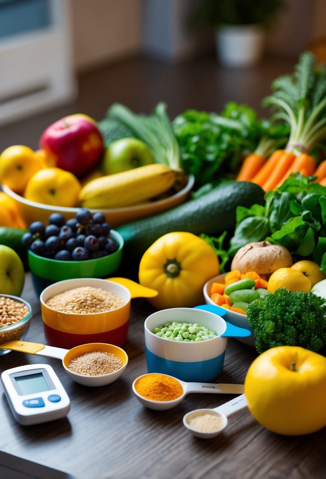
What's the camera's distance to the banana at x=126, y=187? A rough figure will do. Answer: Depth: 113cm.
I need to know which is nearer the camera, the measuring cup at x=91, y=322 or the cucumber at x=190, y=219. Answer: Going with the measuring cup.
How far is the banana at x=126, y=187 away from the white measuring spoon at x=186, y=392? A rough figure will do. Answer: Best guess: 35cm.
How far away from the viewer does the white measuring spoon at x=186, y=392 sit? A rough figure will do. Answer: It's 87cm away.
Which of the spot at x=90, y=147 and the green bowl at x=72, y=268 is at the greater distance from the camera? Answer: That's the spot at x=90, y=147.
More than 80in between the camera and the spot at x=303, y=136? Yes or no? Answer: No
